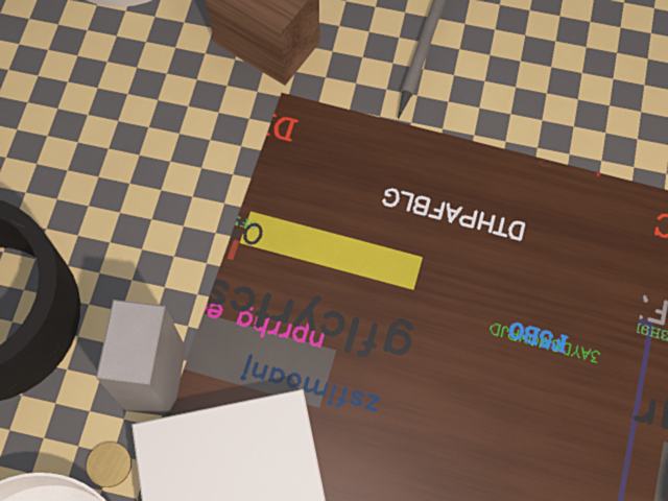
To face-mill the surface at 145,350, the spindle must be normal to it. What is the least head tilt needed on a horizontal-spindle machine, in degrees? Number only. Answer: 90
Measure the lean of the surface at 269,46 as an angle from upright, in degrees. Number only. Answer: 0
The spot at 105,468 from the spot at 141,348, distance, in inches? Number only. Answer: 3.3
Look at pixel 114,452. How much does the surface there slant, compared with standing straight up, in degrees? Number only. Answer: 90
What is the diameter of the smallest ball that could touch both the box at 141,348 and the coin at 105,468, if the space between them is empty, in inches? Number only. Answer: 0.6
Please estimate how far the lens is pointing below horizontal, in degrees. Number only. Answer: 68
